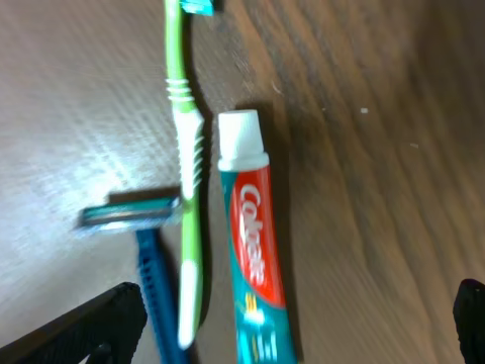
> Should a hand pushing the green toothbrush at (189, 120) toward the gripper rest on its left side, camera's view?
yes
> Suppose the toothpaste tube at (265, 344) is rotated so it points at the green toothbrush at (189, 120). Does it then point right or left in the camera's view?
left
